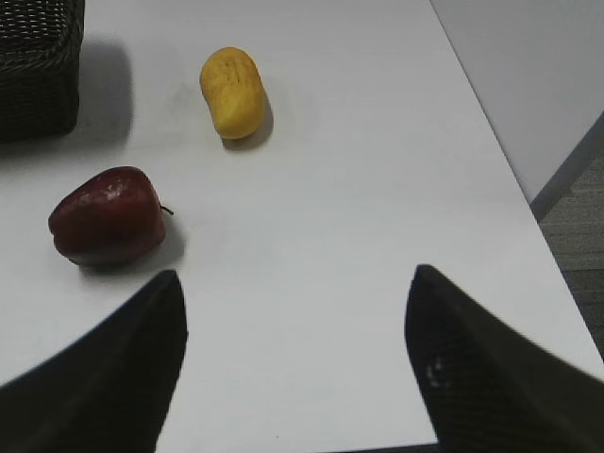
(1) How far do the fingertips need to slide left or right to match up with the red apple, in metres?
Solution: left: 0.142 m
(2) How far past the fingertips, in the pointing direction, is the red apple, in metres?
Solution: 0.221 m
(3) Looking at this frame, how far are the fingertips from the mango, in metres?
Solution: 0.378 m
